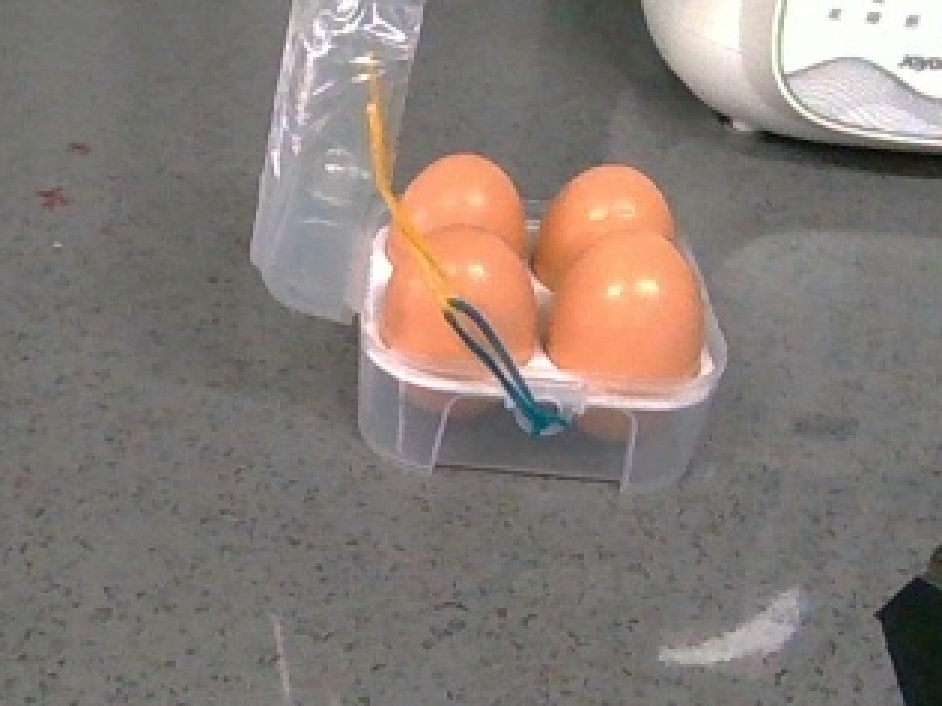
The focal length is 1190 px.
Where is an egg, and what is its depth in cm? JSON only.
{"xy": [609, 201], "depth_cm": 34.8}
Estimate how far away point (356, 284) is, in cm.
32.1
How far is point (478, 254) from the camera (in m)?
0.316
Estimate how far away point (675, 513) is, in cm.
32.1
